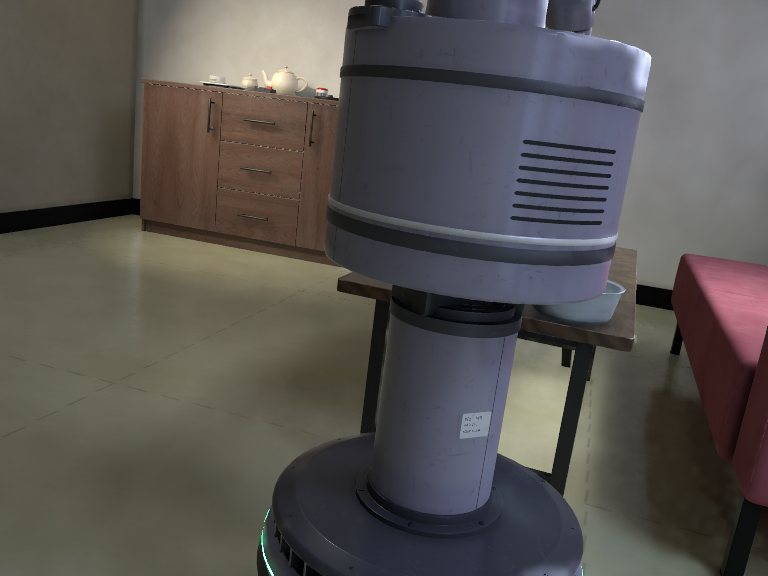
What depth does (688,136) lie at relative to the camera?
321.6 centimetres

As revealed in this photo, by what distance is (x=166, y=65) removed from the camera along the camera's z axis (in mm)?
3946

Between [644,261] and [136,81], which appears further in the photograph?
[136,81]

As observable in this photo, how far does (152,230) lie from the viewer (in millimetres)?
3734

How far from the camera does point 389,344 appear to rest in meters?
0.848

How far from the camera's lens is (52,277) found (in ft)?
8.755

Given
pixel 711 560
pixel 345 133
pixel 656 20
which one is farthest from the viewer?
pixel 656 20

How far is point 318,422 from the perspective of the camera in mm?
1706

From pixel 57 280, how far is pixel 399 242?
232.7 cm

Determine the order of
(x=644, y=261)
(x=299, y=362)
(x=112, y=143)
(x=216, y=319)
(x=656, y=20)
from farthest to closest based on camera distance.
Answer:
1. (x=112, y=143)
2. (x=644, y=261)
3. (x=656, y=20)
4. (x=216, y=319)
5. (x=299, y=362)

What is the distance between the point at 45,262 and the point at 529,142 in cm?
271.7

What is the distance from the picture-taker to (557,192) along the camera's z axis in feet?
2.175

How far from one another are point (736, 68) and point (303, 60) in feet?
6.972

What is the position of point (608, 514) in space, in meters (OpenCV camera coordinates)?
(0.472, 0.476, 1.443)

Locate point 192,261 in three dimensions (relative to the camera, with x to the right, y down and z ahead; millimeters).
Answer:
(-891, -123, 3196)

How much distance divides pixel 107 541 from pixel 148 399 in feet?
1.921

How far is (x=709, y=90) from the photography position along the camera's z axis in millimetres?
3153

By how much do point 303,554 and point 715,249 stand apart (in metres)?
3.042

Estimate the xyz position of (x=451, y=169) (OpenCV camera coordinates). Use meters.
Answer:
(0.064, -0.113, 0.654)

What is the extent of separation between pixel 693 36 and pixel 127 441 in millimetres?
2955

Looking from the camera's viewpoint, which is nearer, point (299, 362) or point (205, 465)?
point (205, 465)

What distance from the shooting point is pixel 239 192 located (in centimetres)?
349.7

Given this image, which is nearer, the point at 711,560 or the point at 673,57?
the point at 711,560
